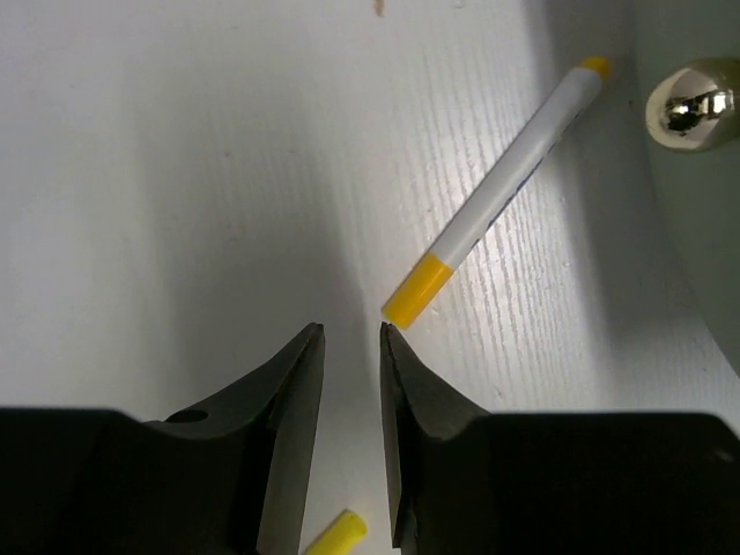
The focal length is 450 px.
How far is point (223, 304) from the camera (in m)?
0.185
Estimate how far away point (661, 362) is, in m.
0.184
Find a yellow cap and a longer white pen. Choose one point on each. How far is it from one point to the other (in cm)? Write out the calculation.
Yellow cap: pixel (430, 274), depth: about 17.3 cm
Longer white pen: pixel (579, 87), depth: about 16.3 cm
Offset across the image: about 8.6 cm
Depth offset = 17.3 - 16.3 = 1.0 cm
Straight-line distance = sqrt(offset across the image^2 + depth offset^2) = sqrt(8.6^2 + 1.0^2) = 8.7 cm
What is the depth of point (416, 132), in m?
0.173
